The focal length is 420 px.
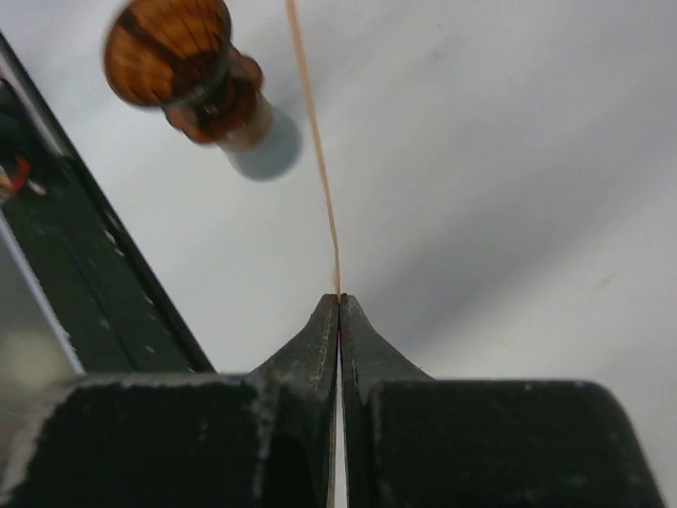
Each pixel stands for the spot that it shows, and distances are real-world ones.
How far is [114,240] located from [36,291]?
0.424 feet

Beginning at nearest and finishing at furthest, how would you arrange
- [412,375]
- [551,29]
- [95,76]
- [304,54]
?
[412,375]
[551,29]
[304,54]
[95,76]

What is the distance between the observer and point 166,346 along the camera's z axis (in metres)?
0.491

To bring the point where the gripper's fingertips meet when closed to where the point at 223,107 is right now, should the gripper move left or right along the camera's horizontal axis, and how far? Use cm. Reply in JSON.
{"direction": "left", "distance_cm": 9.8}

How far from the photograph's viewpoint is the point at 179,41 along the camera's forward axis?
34.6 centimetres

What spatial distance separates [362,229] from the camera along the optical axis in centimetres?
46.5

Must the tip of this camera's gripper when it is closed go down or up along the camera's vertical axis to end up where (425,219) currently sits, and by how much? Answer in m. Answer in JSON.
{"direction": "up", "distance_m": 0.057}

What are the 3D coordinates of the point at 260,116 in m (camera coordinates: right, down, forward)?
(-0.079, -0.133, 0.395)

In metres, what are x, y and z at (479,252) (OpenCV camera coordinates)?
(0.144, -0.004, 0.437)

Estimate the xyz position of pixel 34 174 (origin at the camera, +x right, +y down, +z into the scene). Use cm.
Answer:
(-42.3, -11.3, 56.0)

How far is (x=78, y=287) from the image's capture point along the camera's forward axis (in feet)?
1.725

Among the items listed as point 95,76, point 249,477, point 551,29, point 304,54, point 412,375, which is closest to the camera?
point 249,477

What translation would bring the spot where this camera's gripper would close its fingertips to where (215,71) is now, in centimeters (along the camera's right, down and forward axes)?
(-9.0, -14.9, 14.4)

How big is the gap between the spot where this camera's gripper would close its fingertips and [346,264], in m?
0.314

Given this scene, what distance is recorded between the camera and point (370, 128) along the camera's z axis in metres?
0.480

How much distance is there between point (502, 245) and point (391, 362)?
15.06 inches

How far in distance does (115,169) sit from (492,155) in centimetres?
47.3

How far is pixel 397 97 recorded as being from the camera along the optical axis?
0.478m

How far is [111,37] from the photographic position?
0.317m

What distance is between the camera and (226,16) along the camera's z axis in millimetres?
295

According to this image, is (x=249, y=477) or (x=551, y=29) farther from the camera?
(x=551, y=29)

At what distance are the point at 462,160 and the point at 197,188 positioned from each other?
1.049 ft

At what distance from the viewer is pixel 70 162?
21.98 inches

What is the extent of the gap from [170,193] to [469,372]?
0.412 metres

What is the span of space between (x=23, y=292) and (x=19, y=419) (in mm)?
161

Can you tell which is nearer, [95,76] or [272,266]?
[272,266]

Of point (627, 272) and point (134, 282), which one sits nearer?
point (627, 272)
